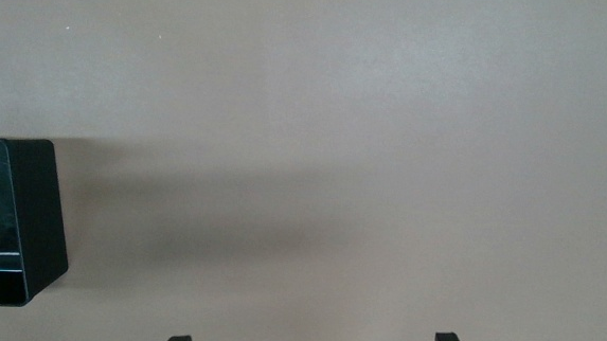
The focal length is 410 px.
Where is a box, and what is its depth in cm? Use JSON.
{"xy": [27, 216], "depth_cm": 56.9}
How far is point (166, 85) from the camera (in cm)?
61.8
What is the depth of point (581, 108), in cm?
61.0
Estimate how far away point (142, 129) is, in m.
0.63
